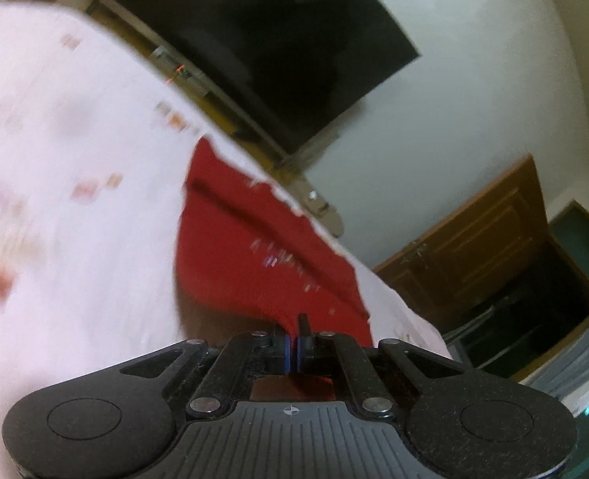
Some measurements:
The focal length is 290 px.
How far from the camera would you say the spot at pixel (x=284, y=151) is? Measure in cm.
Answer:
108.8
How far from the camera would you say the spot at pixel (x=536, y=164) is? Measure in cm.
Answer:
147.4
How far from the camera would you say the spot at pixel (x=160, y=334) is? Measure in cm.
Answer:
18.9
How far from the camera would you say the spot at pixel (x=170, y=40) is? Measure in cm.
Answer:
76.1
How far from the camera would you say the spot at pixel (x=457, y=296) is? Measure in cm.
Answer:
190.3
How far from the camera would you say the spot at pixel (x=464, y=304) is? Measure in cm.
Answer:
198.1
